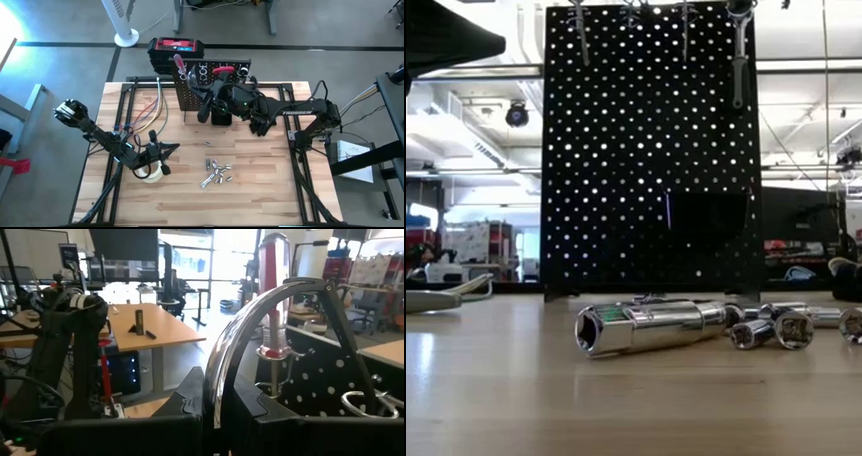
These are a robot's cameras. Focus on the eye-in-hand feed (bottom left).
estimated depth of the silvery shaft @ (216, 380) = 8 cm
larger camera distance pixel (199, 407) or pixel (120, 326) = pixel (120, 326)
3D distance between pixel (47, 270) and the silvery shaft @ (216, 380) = 453 cm
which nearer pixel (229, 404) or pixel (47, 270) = pixel (229, 404)
